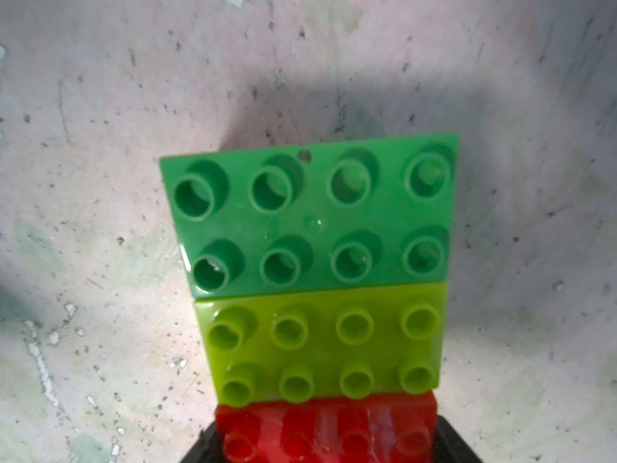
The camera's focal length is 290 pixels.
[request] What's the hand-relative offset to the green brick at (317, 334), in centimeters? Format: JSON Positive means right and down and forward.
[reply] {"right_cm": -0.1, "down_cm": -4.2, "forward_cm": -0.7}
